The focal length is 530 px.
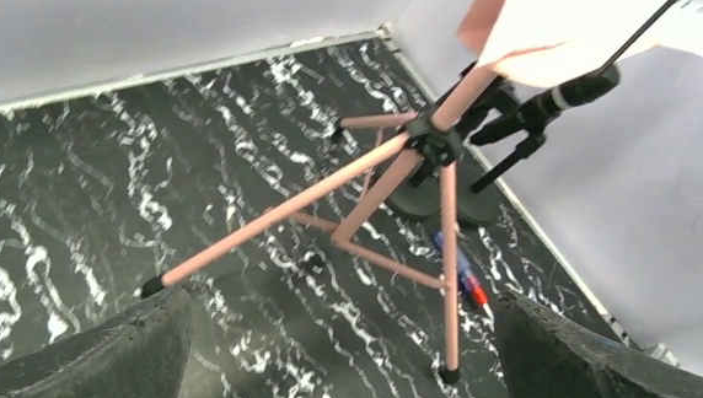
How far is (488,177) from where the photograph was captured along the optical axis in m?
0.802

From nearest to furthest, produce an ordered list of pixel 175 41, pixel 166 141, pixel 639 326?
1. pixel 166 141
2. pixel 175 41
3. pixel 639 326

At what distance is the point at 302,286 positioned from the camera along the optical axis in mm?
631

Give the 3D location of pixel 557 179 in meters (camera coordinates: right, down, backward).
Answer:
(0.345, -0.031, -0.893)

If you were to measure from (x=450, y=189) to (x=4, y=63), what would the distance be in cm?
49.1

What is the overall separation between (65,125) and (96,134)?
0.033m

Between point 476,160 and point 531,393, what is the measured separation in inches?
32.71

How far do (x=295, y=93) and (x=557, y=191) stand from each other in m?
0.464

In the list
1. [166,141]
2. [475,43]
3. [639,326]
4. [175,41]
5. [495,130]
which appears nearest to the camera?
[475,43]

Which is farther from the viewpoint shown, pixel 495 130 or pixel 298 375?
pixel 495 130

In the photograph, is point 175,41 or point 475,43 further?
point 175,41

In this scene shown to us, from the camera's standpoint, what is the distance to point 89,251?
543 millimetres

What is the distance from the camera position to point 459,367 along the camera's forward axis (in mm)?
666

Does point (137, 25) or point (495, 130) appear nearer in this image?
point (137, 25)

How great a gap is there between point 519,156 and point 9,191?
0.625 m

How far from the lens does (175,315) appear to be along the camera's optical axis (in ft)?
0.436

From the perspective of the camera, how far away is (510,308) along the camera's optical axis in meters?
0.132

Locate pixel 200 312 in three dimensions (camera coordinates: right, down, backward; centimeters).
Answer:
(-16.0, 12.1, -55.9)

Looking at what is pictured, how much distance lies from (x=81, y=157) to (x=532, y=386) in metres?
0.598

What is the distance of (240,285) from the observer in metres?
0.597

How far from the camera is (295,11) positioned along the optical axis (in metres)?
0.818

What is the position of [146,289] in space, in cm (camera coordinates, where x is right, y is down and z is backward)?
(-20.9, 9.3, -53.5)

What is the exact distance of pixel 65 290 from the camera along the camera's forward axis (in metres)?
0.512
